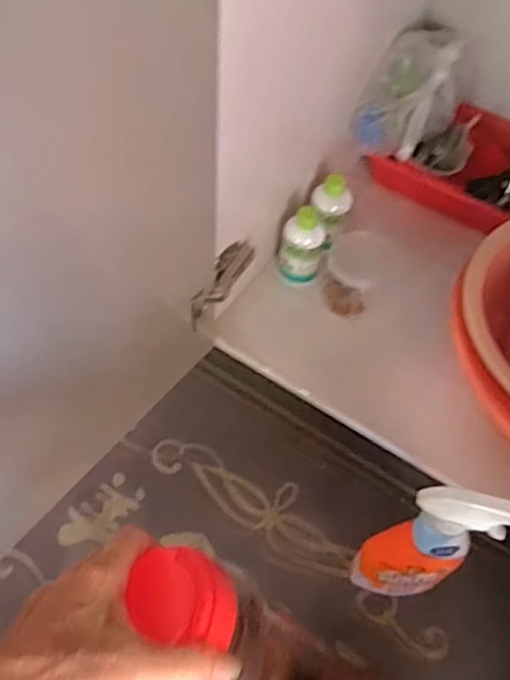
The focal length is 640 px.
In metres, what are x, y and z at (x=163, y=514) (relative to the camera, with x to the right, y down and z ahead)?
(-0.114, 0.216, 0.781)

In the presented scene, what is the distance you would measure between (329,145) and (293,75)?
0.146 metres

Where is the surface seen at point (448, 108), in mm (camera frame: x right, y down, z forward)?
(275, -330, 918)

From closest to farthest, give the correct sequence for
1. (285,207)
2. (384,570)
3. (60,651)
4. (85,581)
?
(60,651) < (85,581) < (384,570) < (285,207)

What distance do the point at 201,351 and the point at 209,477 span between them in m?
0.160

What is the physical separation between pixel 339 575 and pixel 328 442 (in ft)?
0.566

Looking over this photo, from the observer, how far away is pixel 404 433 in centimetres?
91.9

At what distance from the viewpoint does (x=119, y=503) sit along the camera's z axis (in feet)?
2.543

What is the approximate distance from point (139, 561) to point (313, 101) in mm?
607

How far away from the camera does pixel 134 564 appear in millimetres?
355

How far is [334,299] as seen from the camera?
840 mm

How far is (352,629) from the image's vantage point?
0.720 meters

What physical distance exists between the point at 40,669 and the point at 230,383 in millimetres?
568

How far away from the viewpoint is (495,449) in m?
0.848

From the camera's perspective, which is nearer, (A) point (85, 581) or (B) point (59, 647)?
(B) point (59, 647)

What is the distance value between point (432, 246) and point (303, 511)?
1.386 ft

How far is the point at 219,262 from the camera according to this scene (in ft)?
2.443

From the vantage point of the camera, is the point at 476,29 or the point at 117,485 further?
the point at 476,29

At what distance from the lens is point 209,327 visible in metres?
0.787

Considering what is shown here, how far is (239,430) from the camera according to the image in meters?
0.847

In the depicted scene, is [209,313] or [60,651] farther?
[209,313]

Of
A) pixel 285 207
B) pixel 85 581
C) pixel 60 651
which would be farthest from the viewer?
pixel 285 207

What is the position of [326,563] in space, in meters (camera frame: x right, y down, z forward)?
(0.083, 0.262, 0.745)
